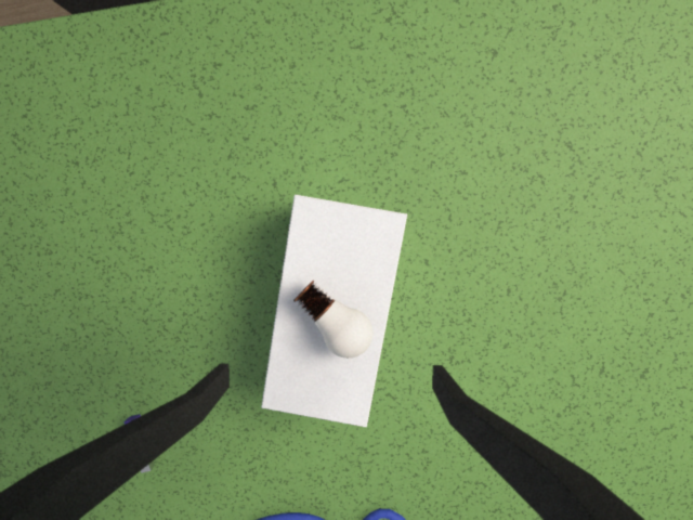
Input: Which sits further from the lens, the bulb near x=337, y=323 or the spot at pixel x=198, y=251?
Output: The spot at pixel x=198, y=251.
Input: Which object has the greater depth, the spot at pixel x=486, y=200 or the box near x=352, y=277?
Output: The spot at pixel x=486, y=200.
Input: If I'm looking through this camera, how far away is the spot at pixel x=271, y=307?
Output: 11.2 inches.
